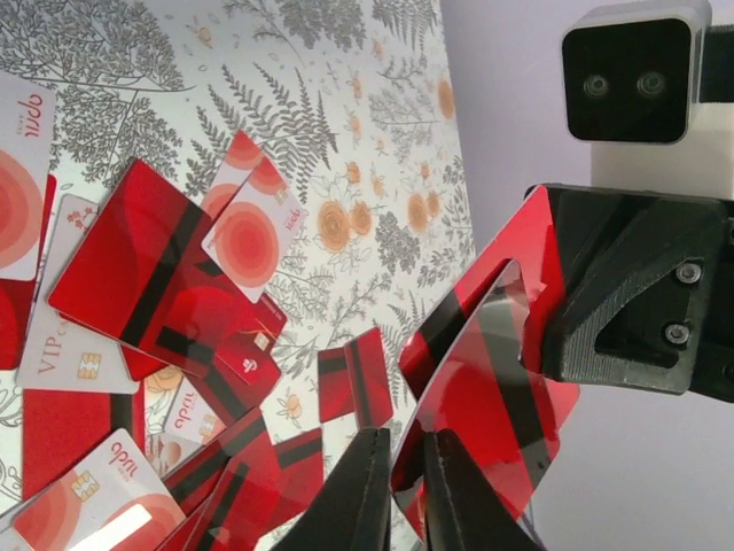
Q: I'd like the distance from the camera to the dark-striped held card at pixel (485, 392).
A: 4.4 inches.
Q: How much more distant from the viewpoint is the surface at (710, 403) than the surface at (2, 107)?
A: 15.5 inches.
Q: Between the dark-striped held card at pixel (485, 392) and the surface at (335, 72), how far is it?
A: 14.1 inches.
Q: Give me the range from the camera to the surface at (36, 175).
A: 8.7 inches.
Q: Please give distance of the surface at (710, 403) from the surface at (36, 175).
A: 28.7 inches.
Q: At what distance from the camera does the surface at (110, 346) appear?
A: 9.6 inches.
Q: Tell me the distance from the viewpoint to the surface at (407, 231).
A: 19.6 inches.
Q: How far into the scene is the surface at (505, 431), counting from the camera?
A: 4.9 inches.
